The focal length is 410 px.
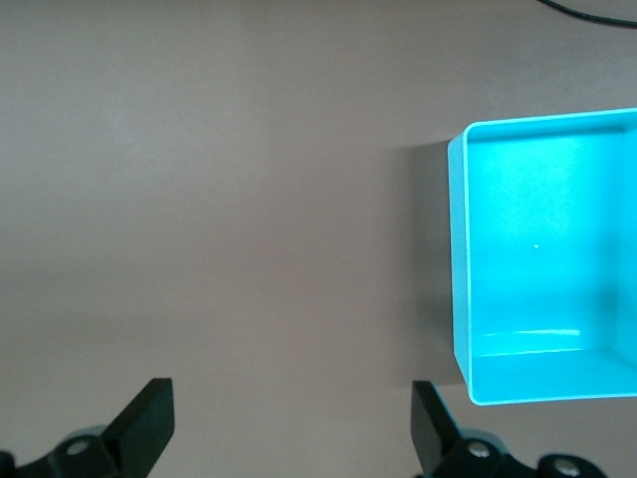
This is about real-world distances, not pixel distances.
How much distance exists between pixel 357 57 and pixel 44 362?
0.598m

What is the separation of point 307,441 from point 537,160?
1.622 feet

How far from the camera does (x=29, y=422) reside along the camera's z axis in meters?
0.596

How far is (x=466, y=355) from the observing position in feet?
1.487

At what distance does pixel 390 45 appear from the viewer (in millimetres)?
484

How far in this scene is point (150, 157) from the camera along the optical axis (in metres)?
0.518

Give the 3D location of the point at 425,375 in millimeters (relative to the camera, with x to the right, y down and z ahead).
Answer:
(148, 189, 559)

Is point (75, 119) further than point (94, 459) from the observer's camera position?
Yes

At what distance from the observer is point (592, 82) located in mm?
484

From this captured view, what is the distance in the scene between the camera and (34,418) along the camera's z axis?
595 mm

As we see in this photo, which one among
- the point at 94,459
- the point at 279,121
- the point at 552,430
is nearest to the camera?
the point at 94,459

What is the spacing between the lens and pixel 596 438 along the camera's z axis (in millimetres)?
562

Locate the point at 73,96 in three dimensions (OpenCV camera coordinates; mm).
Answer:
(-308, -179, 509)

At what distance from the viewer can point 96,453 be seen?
106 millimetres

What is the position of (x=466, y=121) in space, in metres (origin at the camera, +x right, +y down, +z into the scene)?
(0.181, -0.145, 0.497)

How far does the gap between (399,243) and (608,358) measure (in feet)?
0.988

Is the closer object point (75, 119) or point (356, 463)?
point (75, 119)

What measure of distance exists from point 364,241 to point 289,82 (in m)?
0.217

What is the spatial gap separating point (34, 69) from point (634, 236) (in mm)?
771

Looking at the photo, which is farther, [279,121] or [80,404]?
[80,404]

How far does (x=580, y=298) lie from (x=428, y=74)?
35.6 centimetres

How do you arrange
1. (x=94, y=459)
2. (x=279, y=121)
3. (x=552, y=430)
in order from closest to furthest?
1. (x=94, y=459)
2. (x=279, y=121)
3. (x=552, y=430)

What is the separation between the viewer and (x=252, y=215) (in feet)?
1.730
